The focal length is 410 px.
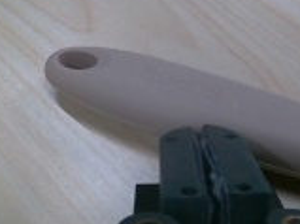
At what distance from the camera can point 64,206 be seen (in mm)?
111

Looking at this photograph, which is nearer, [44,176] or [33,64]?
[44,176]

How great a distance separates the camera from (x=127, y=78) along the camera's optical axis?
0.10 metres

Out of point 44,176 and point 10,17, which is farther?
point 10,17

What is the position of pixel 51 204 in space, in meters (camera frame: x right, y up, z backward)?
(-0.027, -0.025, -0.111)

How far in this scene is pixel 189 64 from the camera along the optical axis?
0.13m

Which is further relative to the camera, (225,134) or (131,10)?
(131,10)

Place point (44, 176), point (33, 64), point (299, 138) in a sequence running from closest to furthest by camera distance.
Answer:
1. point (299, 138)
2. point (44, 176)
3. point (33, 64)

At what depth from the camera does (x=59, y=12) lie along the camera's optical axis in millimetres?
148

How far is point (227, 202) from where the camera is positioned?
0.237 feet

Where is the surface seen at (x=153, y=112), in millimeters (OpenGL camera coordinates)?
(1, 0, -96)

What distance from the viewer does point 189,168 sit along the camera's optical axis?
79 millimetres

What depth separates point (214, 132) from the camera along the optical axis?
9.0 centimetres

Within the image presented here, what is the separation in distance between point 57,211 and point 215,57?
2.68 inches

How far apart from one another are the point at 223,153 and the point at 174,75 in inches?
1.03

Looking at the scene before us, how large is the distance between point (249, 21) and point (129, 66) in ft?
0.19

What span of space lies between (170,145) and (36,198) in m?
0.05

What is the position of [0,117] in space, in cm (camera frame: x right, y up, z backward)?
(-4.6, -0.2, -12.7)

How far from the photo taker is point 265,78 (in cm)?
12.7

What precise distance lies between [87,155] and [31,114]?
2.4 centimetres

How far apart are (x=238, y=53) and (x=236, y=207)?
72 millimetres

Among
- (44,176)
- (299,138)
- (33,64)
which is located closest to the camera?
(299,138)

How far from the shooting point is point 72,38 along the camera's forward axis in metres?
0.14
